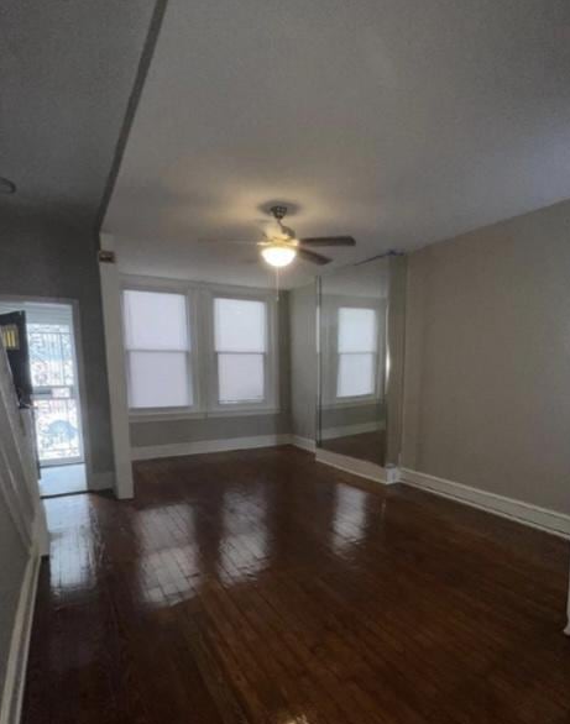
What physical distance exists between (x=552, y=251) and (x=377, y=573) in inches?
109

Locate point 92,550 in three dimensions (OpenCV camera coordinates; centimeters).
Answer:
(-140, 139, 274)

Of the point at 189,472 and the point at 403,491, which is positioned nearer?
the point at 403,491

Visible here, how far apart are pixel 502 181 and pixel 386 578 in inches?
109

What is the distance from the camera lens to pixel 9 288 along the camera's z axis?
12.9ft

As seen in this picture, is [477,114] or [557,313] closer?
[477,114]

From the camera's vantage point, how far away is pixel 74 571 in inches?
96.3

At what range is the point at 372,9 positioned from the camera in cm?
148

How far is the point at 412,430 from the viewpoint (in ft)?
13.8

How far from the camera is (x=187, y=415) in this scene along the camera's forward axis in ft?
18.5

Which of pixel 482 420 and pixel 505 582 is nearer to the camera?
pixel 505 582

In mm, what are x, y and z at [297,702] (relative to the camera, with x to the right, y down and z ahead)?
(49, 1359, 1374)

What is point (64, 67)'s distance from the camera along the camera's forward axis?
2026 millimetres

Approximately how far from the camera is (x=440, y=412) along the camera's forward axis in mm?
3880

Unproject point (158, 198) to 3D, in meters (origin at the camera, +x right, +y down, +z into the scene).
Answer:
(-0.92, -1.18, 3.09)

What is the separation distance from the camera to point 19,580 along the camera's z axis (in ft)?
6.34

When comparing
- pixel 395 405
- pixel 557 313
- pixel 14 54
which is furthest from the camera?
pixel 395 405

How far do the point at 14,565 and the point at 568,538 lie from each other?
3.63 m

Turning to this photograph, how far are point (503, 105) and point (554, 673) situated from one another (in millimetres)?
2617

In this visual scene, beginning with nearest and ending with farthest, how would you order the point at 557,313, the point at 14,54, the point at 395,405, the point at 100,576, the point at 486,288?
the point at 14,54, the point at 100,576, the point at 557,313, the point at 486,288, the point at 395,405

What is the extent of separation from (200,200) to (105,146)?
0.67 m

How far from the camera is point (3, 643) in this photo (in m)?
1.39

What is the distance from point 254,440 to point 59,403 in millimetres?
2723
